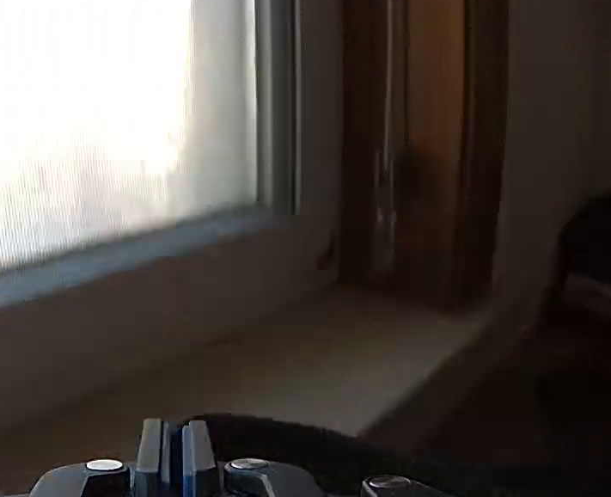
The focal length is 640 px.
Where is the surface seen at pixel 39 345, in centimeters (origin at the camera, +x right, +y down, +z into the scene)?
(-15.1, 5.6, 33.5)

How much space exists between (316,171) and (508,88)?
0.203 m

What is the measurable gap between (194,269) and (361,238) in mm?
169

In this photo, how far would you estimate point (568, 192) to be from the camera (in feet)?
2.663

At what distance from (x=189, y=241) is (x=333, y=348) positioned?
0.131 meters

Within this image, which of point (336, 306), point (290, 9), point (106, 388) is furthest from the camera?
point (336, 306)

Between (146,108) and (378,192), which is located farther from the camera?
(378,192)

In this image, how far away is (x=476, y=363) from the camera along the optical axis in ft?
1.647

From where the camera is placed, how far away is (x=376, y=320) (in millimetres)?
512

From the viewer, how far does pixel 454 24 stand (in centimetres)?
44.7

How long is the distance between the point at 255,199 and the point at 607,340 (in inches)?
21.23

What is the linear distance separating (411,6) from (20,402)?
39.3cm

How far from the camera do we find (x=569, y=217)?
837 mm

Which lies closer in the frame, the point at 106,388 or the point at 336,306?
the point at 106,388

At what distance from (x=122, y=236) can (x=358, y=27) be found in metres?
0.252

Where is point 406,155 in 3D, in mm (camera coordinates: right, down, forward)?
(82, -74, 502)

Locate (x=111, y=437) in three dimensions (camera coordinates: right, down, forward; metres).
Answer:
(-0.108, 0.108, 0.336)

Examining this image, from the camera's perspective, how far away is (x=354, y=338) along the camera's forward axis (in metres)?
0.479

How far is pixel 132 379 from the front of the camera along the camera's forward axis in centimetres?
40.1

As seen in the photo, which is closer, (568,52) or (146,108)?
(146,108)

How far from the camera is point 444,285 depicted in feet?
1.670

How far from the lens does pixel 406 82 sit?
1.591 ft

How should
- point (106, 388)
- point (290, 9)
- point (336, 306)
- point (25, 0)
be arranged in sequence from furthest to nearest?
point (336, 306), point (290, 9), point (106, 388), point (25, 0)
